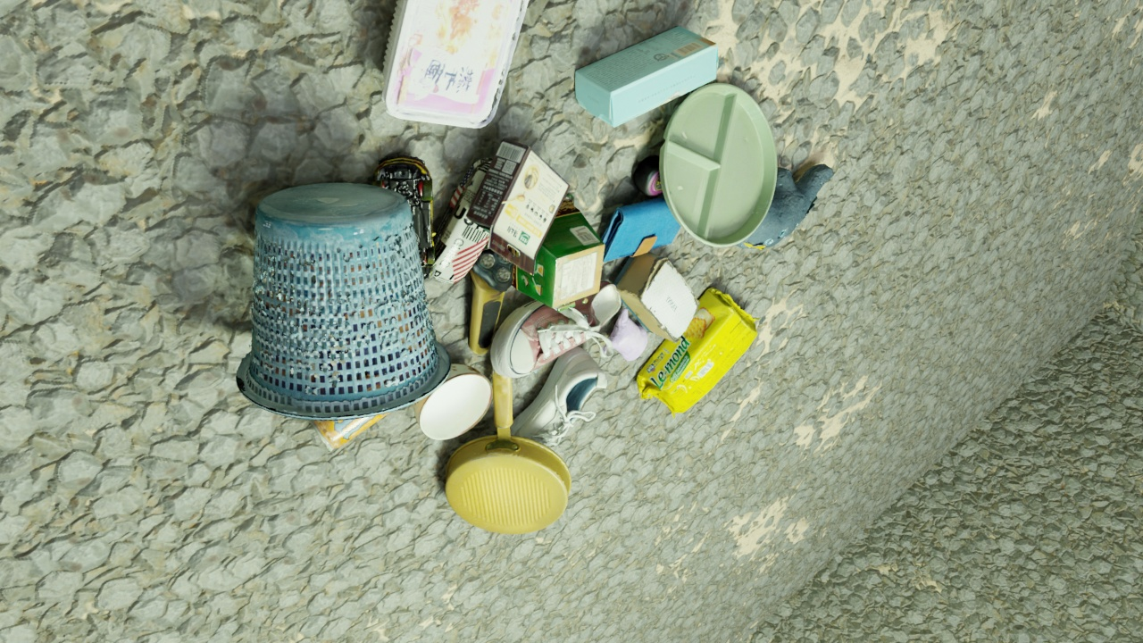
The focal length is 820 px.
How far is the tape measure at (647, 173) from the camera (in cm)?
116.1
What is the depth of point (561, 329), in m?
1.115
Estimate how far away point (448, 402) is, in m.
1.109
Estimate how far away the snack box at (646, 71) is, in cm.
102.4
